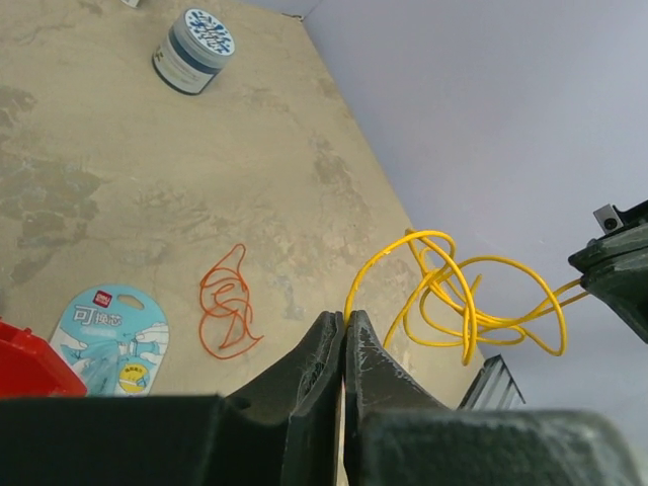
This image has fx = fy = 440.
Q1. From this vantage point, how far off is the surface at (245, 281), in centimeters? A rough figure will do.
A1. 47 cm

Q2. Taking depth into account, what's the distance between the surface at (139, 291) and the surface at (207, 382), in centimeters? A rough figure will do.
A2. 10 cm

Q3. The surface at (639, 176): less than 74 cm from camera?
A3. Yep

